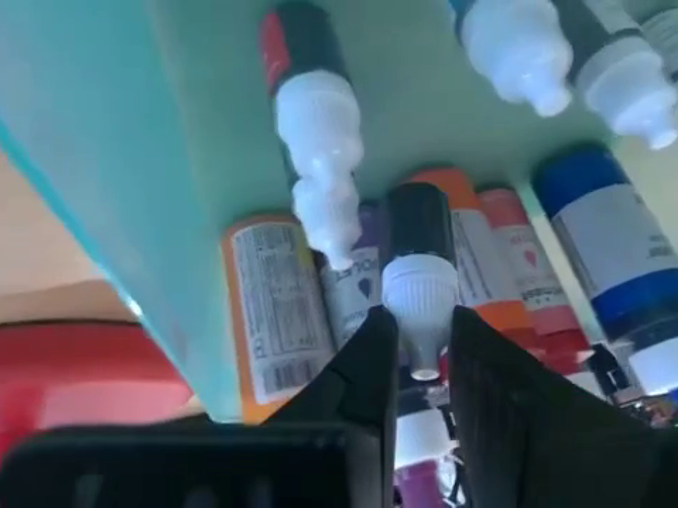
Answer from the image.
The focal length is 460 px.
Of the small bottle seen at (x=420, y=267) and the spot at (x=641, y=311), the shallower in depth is the small bottle seen at (x=420, y=267).
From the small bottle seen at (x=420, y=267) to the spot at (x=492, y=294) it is 2.1 inches.
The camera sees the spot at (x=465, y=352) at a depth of 3.1 inches.
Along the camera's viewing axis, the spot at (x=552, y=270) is 6.5 inches out.
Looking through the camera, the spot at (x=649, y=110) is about 3.7 inches away.
